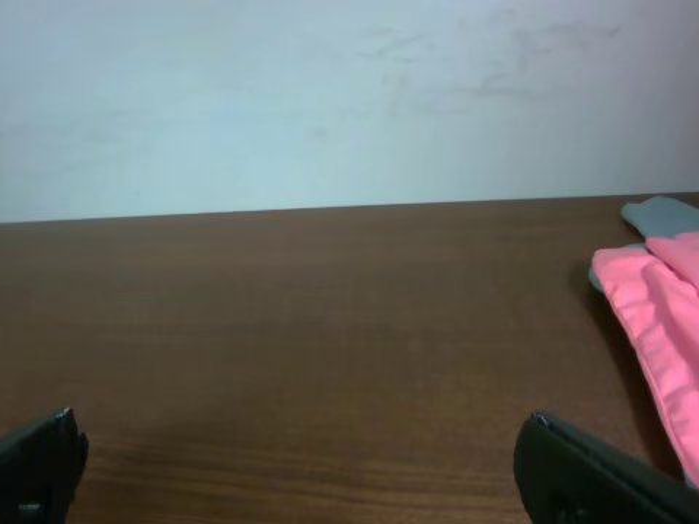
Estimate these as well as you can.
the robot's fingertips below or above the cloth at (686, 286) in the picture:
below
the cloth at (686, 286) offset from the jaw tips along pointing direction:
0.232 m
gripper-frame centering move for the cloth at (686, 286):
right by 0.280 m / down by 0.087 m
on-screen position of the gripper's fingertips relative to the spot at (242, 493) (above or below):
above
